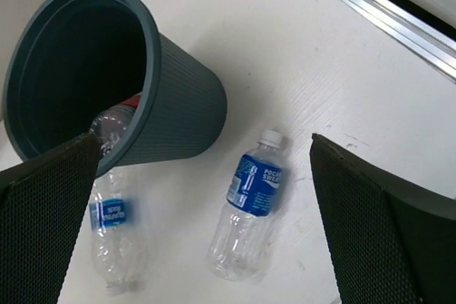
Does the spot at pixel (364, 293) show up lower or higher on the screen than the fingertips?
lower
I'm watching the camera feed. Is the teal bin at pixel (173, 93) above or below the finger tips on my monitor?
above
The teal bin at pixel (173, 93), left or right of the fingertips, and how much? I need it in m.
left 0.046m
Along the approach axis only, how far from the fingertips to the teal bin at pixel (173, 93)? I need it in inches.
7.1in
